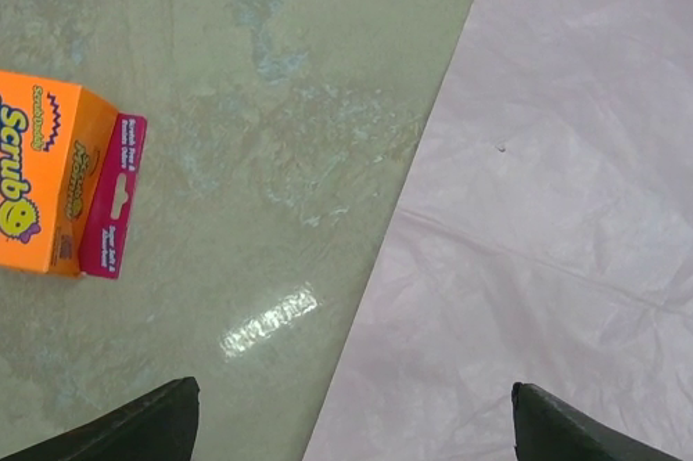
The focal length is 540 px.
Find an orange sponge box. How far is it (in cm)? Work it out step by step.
Position in the image: (39, 132)
Edge pixels: (7, 265), (44, 79)
Size in pixels = sqrt((44 - 7)**2 + (265 - 79)**2) = 190 px
Real size ~ 10.1 cm
Depth = focal length * real size / size in pixels = 540 * 10.1 / 190 = 28.7 cm
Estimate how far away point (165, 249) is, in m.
0.325
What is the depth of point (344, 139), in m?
0.324
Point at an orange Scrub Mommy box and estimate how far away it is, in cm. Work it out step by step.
Position in the image: (21, 168)
Edge pixels: (8, 264), (41, 77)
Size in pixels = sqrt((41 - 8)**2 + (264 - 77)**2) = 190 px
Real size ~ 10.1 cm
Depth = focal length * real size / size in pixels = 540 * 10.1 / 190 = 28.7 cm
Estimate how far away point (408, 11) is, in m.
0.323
